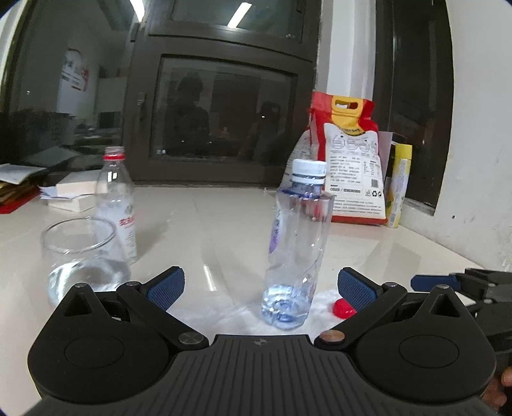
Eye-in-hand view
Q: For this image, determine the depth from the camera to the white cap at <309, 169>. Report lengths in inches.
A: 8.2 in.
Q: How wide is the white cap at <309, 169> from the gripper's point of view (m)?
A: 0.021 m.
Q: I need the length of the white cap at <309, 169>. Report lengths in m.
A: 0.032 m.
